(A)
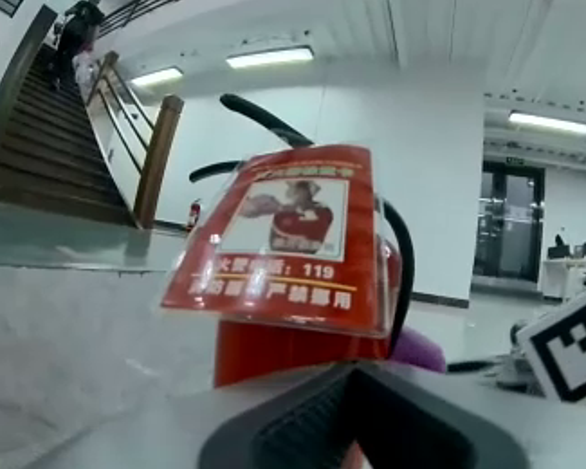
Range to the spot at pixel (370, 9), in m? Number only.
2.2
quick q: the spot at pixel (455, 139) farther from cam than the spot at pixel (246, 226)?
yes
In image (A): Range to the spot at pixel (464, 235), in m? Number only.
2.3
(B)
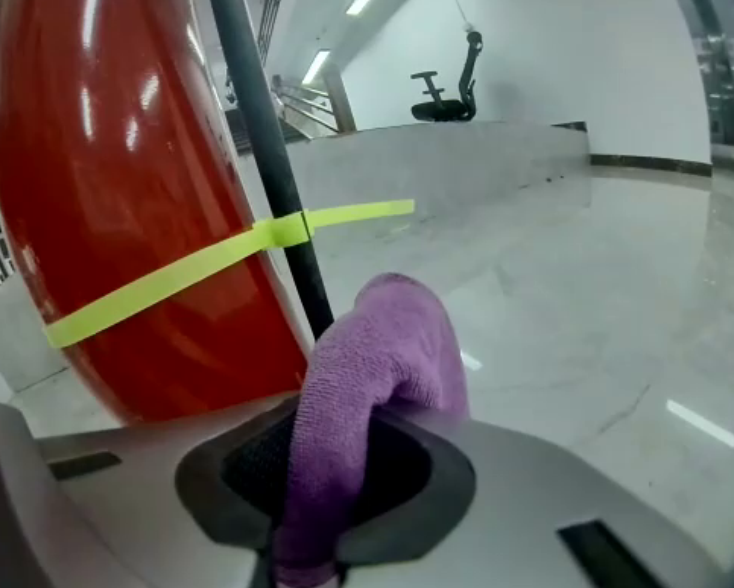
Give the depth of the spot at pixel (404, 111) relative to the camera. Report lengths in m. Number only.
2.7
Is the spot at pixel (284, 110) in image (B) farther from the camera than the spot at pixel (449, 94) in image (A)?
yes
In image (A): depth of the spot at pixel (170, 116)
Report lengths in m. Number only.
2.4
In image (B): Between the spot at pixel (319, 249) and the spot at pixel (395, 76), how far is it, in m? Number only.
3.5
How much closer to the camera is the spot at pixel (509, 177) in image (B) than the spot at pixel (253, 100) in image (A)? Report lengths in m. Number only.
2.8
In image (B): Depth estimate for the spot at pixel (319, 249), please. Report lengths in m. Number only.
0.5
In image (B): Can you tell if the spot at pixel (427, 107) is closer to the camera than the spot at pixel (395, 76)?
yes
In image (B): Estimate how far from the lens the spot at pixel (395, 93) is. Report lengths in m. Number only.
2.6
